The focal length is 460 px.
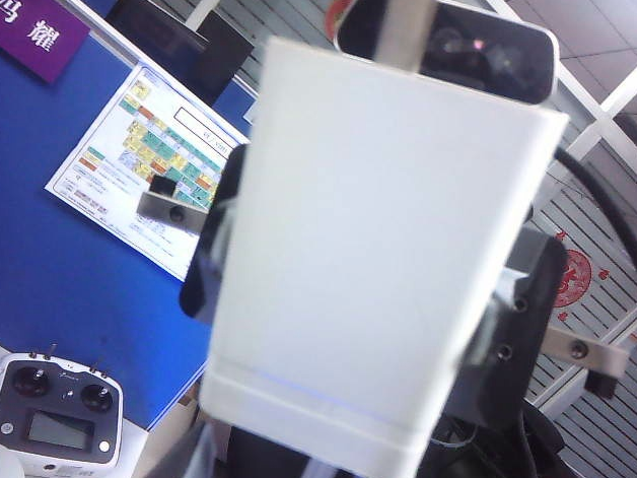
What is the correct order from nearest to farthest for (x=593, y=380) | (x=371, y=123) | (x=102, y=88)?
1. (x=371, y=123)
2. (x=593, y=380)
3. (x=102, y=88)

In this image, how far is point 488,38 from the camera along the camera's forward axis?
149 millimetres

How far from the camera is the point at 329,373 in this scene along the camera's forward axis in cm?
8.8

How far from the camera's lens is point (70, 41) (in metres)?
0.45

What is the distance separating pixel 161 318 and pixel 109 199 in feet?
0.52

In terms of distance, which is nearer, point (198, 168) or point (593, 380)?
point (593, 380)

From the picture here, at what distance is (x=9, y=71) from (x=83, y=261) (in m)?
0.20

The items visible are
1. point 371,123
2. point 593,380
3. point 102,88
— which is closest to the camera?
point 371,123

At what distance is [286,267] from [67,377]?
0.58 m

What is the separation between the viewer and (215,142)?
0.51 meters

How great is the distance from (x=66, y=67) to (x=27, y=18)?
51 mm

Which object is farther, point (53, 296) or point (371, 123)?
point (53, 296)

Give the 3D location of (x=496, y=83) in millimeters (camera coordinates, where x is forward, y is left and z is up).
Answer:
(152, -59, 51)

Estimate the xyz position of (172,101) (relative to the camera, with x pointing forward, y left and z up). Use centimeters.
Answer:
(49.1, 15.3, 14.4)

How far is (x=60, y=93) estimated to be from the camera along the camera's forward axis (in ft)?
1.53

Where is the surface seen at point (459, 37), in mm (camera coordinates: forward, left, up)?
(150, -46, 66)

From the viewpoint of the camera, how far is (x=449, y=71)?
153 millimetres

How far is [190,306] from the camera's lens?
0.17m

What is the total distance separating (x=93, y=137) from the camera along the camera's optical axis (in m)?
0.49

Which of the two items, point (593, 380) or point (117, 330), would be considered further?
point (117, 330)

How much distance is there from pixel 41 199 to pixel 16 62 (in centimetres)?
13.6

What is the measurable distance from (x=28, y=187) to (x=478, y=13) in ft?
1.61

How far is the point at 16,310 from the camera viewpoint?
1.725ft
